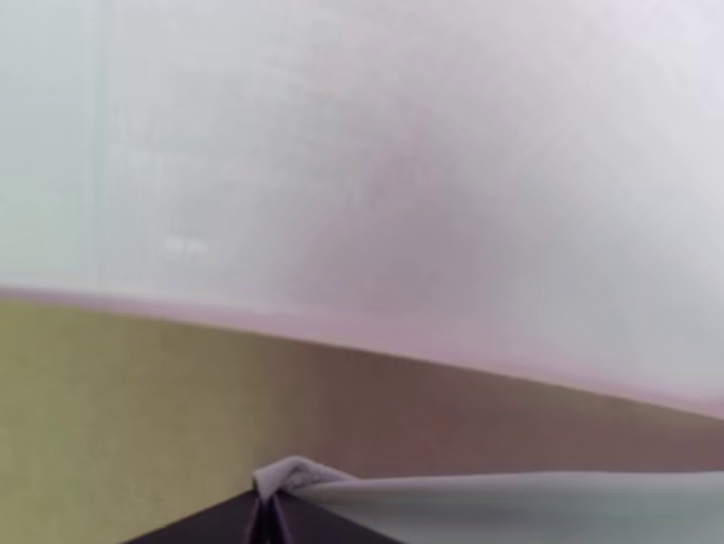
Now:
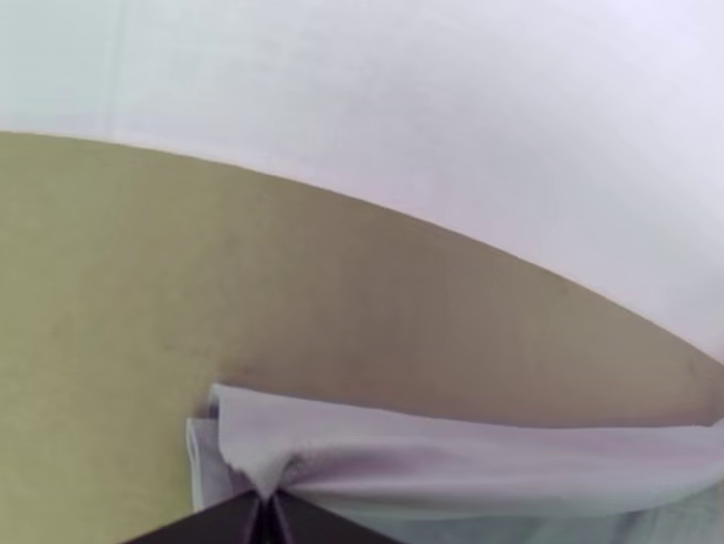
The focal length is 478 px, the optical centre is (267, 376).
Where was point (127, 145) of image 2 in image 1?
[117, 309]
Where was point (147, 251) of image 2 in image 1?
[161, 497]
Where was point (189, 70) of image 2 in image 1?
[196, 212]
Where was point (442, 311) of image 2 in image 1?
[520, 503]
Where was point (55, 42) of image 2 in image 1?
out of view
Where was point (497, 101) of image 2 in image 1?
[611, 236]
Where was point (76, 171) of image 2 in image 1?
[51, 363]
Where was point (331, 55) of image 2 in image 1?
[409, 188]
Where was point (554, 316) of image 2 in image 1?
[627, 458]
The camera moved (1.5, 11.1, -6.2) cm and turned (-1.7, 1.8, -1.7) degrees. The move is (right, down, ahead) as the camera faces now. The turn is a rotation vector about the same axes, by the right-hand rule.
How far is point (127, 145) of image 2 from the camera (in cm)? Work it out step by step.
Same point in image 1: (117, 309)
Lens distortion: too large to triangulate
Estimated depth: about 27.5 cm
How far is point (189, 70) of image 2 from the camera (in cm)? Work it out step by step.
Same point in image 1: (196, 212)
Lens distortion: too large to triangulate
Estimated depth: about 23.8 cm
